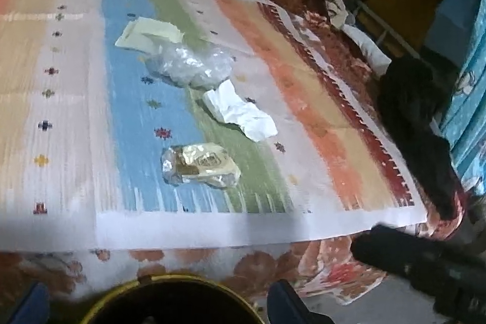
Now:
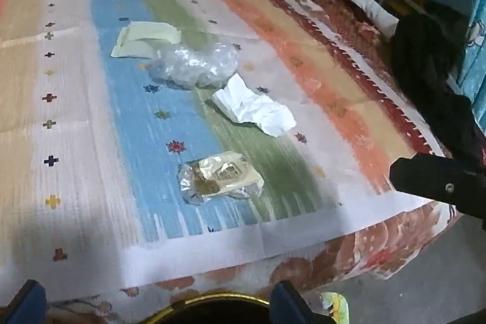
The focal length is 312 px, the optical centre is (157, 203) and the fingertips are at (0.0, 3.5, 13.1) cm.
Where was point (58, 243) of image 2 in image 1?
[40, 198]
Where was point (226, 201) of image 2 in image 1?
[203, 187]
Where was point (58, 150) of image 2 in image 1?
[52, 117]
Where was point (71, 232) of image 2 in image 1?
[54, 190]
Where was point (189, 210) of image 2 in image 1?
[167, 189]
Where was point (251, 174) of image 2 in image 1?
[230, 164]
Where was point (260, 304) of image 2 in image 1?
[227, 293]
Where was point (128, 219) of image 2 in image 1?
[110, 187]
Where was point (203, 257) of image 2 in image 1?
[175, 234]
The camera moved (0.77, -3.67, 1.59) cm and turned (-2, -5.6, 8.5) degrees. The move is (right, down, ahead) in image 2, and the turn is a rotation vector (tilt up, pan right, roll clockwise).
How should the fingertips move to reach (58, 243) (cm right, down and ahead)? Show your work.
Match in image 1: (40, 198)
Lens distortion: small
With the camera's turn undone = (40, 198) rotated by (2, 5.6, -8.5) degrees = (73, 202)
Shift in y = 202 − 243 = -41 px
Pixels from centre = 202 − 203 = -1 px
Depth = (focal length × move down − pixels from centre × move ahead) ÷ shift = (312 × (-3.67) − (-1) × 1.59) ÷ (-41) = (-1145.04 − (-1.59)) ÷ (-41) = -1143.45 ÷ (-41) = 27.9 cm
Right of the camera ≈ -9.3 cm
Down from the camera ≈ 3.7 cm
Offset = (right, down, depth) − fingertips = (-9.3, 3.7, 27.9) − (0.0, 3.5, 13.1) = (-9.3, 0.2, 14.8) cm
Between the fingers? no
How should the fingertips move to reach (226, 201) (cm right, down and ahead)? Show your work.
Match in image 1: (203, 187)
Lens distortion: small
With the camera's turn undone = (203, 187) rotated by (2, 5.6, -8.5) degrees = (231, 167)
Shift in y = 167 − 201 = -34 px
Pixels from centre = 167 − 203 = -36 px
Depth = (focal length × move down − pixels from centre × move ahead) ÷ shift = (312 × (-3.67) − (-36) × 1.59) ÷ (-34) = (-1145.04 − (-57.24)) ÷ (-34) = -1087.8 ÷ (-34) = 32.0 cm
Right of the camera ≈ 7.3 cm
Down from the camera ≈ -0.2 cm
Offset = (right, down, depth) − fingertips = (7.3, -0.2, 32.0) − (0.0, 3.5, 13.1) = (7.3, -3.7, 18.9) cm
Between the fingers? no
